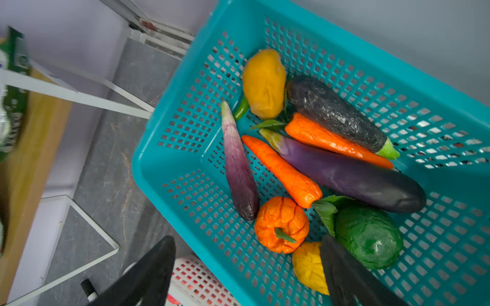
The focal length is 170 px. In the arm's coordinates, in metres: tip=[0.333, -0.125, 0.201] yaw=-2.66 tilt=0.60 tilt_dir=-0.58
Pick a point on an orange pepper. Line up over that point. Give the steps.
Orange pepper: pixel (281, 218)
Going straight down, the gripper lands at: (283, 187)
Offset right in the picture ~ 0.003 m
Offset up in the picture ~ -0.026 m
Picture right, in the arm's axes = (cos(yaw), sin(yaw)) = (cos(-2.66), sin(-2.66)) = (-0.886, -0.463)
Picture up, in the arm's axes = (-sin(yaw), cos(yaw)) = (0.463, -0.886)
Move = offset right * picture right + offset up * picture up = 0.003 * (-0.886, -0.463) + (-0.026) * (0.463, -0.886) = (-0.015, 0.022) m
Target = tip + move = (0.333, -0.125) + (-0.015, 0.022) = (0.318, -0.103) m
Length of the move = sqrt((-0.015)**2 + 0.022**2) = 0.027 m
Already lined up (within 0.02 m)? 0.027 >= 0.02, so no
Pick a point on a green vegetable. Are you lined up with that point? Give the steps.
Green vegetable: pixel (368, 233)
Going straight down, the gripper lands at: (283, 187)
Offset right in the picture ~ 0.097 m
Offset up in the picture ~ -0.033 m
Picture right, in the arm's axes = (cos(yaw), sin(yaw)) = (cos(-2.66), sin(-2.66)) = (-0.886, -0.463)
Picture up, in the arm's axes = (-sin(yaw), cos(yaw)) = (0.463, -0.886)
Move = offset right * picture right + offset up * picture up = 0.097 * (-0.886, -0.463) + (-0.033) * (0.463, -0.886) = (-0.101, -0.016) m
Target = tip + move = (0.333, -0.125) + (-0.101, -0.016) = (0.232, -0.141) m
Length of the move = sqrt((-0.101)**2 + (-0.016)**2) = 0.102 m
Lined up (within 0.02 m)? 0.102 >= 0.02, so no
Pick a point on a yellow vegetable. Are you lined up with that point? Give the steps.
Yellow vegetable: pixel (264, 71)
Going straight down, the gripper lands at: (283, 187)
Offset right in the picture ~ -0.014 m
Offset up in the picture ~ 0.145 m
Picture right, in the arm's axes = (cos(yaw), sin(yaw)) = (cos(-2.66), sin(-2.66)) = (-0.886, -0.463)
Picture up, in the arm's axes = (-sin(yaw), cos(yaw)) = (0.463, -0.886)
Move = offset right * picture right + offset up * picture up = -0.014 * (-0.886, -0.463) + 0.145 * (0.463, -0.886) = (0.080, -0.122) m
Target = tip + move = (0.333, -0.125) + (0.080, -0.122) = (0.413, -0.247) m
Length of the move = sqrt(0.080**2 + (-0.122)**2) = 0.146 m
Lined up (within 0.02 m)? 0.146 >= 0.02, so no
